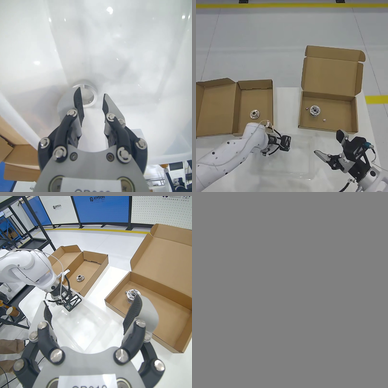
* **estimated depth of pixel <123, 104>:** 7.1 in.
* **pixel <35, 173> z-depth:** 13.9 in.
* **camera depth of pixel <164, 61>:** 5.3 in.
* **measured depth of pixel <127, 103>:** 7.1 in.
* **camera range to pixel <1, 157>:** 9.4 in.
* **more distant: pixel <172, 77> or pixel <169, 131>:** Pixel <169, 131>.
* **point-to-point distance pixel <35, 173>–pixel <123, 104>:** 20.0 in.
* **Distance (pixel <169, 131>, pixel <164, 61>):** 8.4 in.
